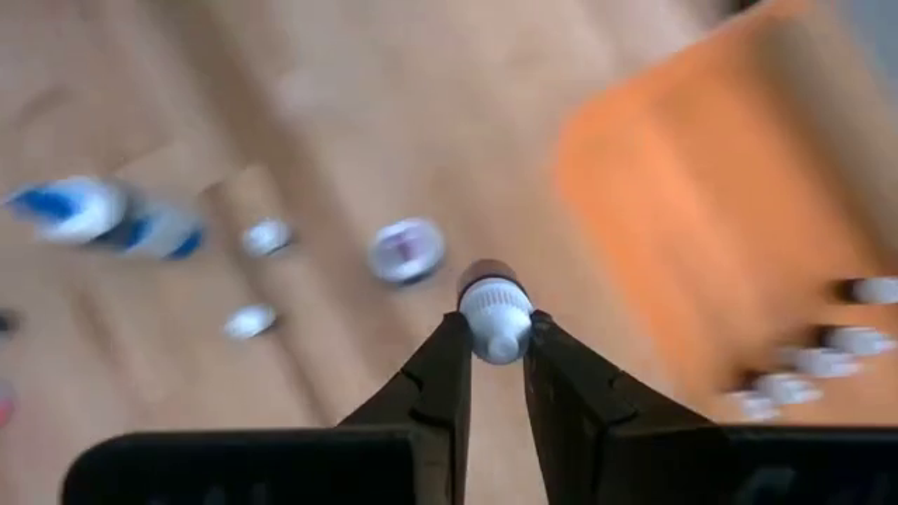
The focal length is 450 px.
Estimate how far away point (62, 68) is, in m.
0.310
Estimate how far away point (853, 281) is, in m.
0.306
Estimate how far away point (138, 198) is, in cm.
24.3
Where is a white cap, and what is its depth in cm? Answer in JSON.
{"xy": [494, 306], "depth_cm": 10.4}
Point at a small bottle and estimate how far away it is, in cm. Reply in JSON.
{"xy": [89, 212], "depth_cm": 21.2}
